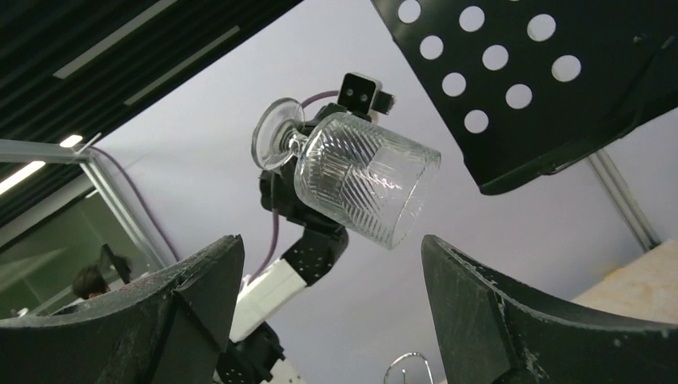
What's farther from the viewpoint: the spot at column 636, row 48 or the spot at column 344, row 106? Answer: the spot at column 344, row 106
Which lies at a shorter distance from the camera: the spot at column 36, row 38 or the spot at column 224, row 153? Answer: the spot at column 224, row 153
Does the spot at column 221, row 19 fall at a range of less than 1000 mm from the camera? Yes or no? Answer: no
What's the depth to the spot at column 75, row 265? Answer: approximately 3399 mm
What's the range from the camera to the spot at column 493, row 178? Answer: approximately 343 mm
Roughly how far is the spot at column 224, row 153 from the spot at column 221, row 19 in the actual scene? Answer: approximately 2239 mm
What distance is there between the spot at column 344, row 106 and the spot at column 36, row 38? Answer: approximately 2186 mm
